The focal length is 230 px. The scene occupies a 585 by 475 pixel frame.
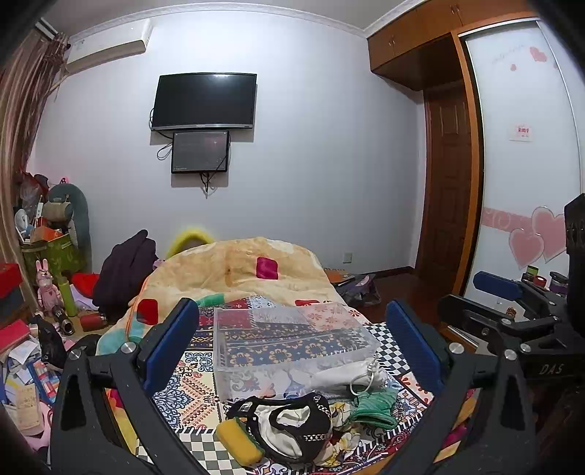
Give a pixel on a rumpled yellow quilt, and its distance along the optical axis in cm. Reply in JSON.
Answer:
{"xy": [234, 270], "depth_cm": 79.2}

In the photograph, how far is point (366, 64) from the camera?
1.598 meters

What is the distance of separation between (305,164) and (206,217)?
0.842 m

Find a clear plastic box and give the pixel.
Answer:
[293,344]

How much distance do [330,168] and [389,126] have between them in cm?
80.0

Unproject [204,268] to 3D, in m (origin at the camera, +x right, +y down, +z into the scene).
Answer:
(-0.321, 0.120, 0.775)

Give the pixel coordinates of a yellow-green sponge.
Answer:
(240, 440)

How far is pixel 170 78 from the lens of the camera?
1.112m

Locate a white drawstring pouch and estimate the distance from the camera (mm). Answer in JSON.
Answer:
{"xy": [351, 376], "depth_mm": 245}

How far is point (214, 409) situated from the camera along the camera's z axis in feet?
0.766

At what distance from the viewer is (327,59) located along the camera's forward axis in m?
1.485

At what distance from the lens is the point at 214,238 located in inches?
62.14

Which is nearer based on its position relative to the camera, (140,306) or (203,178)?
(140,306)

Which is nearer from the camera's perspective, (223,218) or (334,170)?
(223,218)

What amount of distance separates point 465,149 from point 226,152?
6.548 feet

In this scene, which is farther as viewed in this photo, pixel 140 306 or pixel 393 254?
pixel 393 254

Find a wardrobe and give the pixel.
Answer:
(519,146)

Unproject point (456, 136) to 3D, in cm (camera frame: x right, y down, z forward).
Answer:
(152.0, -92.4, 151.6)

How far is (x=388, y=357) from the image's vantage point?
1.227 ft

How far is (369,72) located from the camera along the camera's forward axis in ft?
5.337

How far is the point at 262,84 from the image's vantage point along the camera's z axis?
1.404m

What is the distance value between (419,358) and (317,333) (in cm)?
41.7
